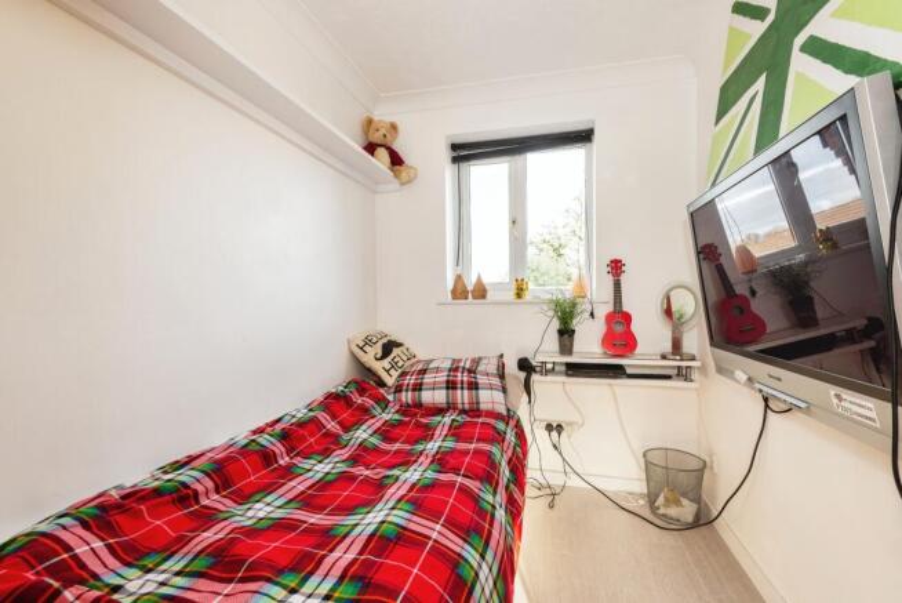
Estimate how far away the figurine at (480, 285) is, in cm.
248.3
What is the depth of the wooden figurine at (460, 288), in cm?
251.4
